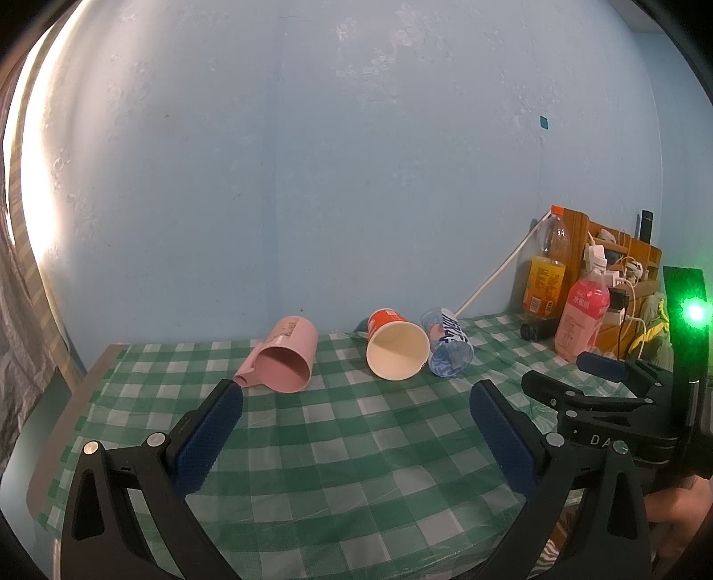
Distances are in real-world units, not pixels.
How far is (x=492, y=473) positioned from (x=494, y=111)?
0.60 metres

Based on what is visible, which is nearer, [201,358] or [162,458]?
[162,458]

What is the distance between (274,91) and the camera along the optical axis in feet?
1.02

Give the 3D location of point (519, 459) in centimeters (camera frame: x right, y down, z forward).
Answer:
(5.0, 4.8, 6.2)

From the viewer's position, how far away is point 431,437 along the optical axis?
27.9cm

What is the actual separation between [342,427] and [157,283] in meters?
0.37

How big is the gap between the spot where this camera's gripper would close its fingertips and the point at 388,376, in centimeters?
25.8

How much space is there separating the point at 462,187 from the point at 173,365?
22.94 inches

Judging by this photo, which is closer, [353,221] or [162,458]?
[162,458]

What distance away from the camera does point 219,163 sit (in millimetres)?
338

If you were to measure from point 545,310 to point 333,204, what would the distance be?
0.49 m

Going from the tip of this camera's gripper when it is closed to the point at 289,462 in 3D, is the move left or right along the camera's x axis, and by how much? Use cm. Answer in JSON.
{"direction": "left", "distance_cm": 6.7}

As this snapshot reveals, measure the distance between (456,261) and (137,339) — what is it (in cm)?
63.7

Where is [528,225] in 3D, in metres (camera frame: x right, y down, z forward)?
(0.390, -0.167, 0.514)

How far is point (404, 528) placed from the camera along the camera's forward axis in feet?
0.58

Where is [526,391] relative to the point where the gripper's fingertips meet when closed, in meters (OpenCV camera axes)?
(0.124, 0.031, 0.031)

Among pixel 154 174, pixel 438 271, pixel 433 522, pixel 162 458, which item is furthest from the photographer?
pixel 438 271

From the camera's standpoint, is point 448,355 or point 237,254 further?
point 237,254

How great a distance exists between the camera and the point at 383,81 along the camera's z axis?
340 millimetres

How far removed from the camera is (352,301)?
478mm

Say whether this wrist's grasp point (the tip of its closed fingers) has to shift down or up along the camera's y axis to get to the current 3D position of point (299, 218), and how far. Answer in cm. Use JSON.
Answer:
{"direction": "up", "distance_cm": 16.0}

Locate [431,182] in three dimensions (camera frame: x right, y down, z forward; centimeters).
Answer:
(13.0, -20.2, 42.8)

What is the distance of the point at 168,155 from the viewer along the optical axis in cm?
30.6

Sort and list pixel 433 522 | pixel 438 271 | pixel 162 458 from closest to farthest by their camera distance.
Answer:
pixel 162 458 < pixel 433 522 < pixel 438 271

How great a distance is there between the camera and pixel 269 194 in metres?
0.38

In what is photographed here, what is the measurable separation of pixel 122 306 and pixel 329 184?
431 mm

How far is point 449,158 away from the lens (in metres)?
0.42
